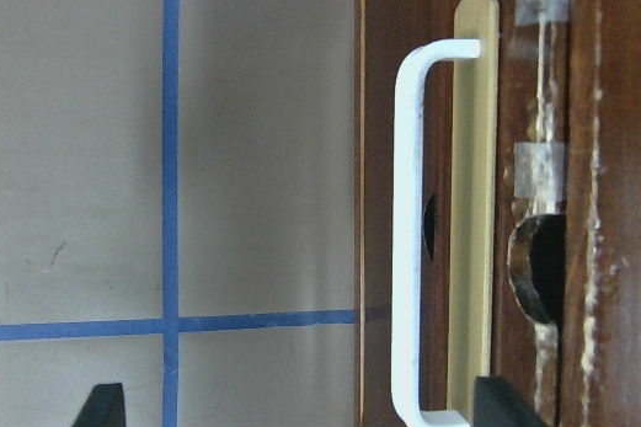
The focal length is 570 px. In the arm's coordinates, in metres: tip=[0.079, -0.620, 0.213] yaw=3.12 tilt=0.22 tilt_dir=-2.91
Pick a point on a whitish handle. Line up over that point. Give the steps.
Whitish handle: at (434, 426)
Spot straight below the gripper: (202, 256)
Gap right in the image ≈ 0.079 m
Gap up in the image ≈ -0.049 m
Image right, in the arm's axes = (cos(yaw), sin(yaw)) = (cos(3.12), sin(3.12)) = (-1.000, 0.022)
Image up, in the arm's axes = (-sin(yaw), cos(yaw)) = (-0.022, -1.000)
Move = gap right * image right + gap up * image up = 0.079 * (-1.000, 0.022) + (-0.049) * (-0.022, -1.000) = (-0.078, 0.051) m
New position = tip + move = (0.079, -0.620) + (-0.078, 0.051) = (0.001, -0.569) m
Length of the move = sqrt((-0.078)^2 + 0.051^2) = 0.093 m
Lined up to begin with (within 0.02 m)? 0.093 >= 0.02, so no
